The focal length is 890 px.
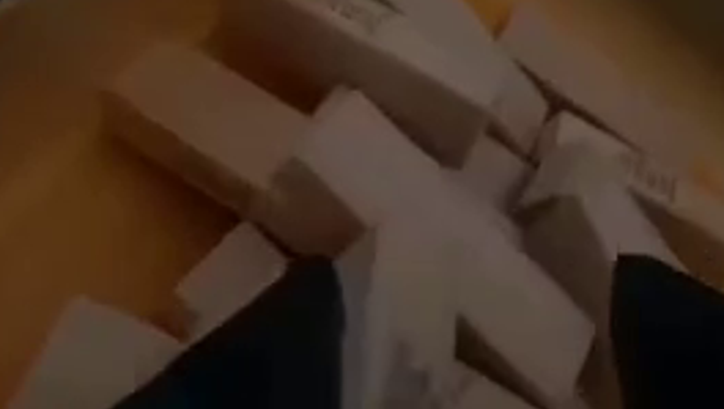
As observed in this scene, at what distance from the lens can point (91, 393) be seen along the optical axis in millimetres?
149

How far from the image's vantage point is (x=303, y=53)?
0.221 m

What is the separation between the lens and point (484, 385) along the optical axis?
17.5 centimetres

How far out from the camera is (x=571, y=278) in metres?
0.202

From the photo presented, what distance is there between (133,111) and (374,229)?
0.213 feet

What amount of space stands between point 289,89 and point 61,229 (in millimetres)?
66

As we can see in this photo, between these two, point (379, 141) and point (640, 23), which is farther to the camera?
point (640, 23)

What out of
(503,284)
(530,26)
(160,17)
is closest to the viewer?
(503,284)

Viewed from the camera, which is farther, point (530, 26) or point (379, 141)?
point (530, 26)

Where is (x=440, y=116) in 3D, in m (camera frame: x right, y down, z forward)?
(0.019, -0.021, 0.214)

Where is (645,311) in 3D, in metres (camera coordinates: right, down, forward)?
(0.029, 0.011, 0.091)

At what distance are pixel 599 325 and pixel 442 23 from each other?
93mm

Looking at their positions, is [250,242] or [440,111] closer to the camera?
[250,242]

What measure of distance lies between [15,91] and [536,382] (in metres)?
0.117

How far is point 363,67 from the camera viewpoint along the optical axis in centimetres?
21.6

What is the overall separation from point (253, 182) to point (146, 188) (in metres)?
0.031

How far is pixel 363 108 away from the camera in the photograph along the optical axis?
0.623 feet

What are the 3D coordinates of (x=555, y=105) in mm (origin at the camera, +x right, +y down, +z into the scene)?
(60, -31, 270)

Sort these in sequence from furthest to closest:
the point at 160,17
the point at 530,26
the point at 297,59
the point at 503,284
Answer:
the point at 530,26 → the point at 297,59 → the point at 160,17 → the point at 503,284

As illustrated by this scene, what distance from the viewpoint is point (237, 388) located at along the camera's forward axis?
72mm

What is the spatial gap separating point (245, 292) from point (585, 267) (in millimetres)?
77

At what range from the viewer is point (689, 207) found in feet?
0.822

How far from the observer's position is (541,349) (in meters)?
0.181
